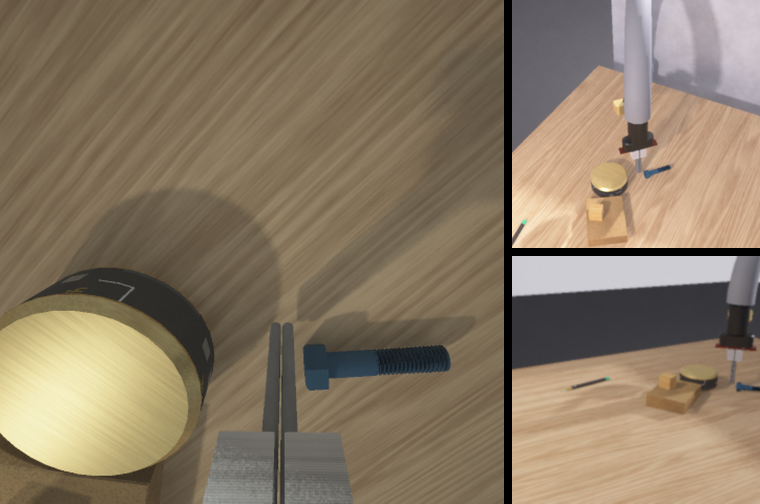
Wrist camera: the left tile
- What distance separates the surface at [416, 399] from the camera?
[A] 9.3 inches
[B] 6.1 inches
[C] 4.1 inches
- [B]
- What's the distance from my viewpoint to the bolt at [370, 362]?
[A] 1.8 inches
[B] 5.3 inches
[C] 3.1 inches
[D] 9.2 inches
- [B]
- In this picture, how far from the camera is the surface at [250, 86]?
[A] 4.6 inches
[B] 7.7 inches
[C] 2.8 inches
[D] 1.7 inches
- [A]
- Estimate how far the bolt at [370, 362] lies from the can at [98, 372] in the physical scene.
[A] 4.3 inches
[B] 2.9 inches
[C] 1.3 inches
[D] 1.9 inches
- [A]
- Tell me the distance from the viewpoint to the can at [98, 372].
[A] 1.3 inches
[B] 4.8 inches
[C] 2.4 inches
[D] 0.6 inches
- [B]
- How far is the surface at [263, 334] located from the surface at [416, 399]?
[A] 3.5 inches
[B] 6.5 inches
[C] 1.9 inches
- [A]
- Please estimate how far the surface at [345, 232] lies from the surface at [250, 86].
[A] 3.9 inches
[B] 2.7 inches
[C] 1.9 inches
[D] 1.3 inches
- [B]
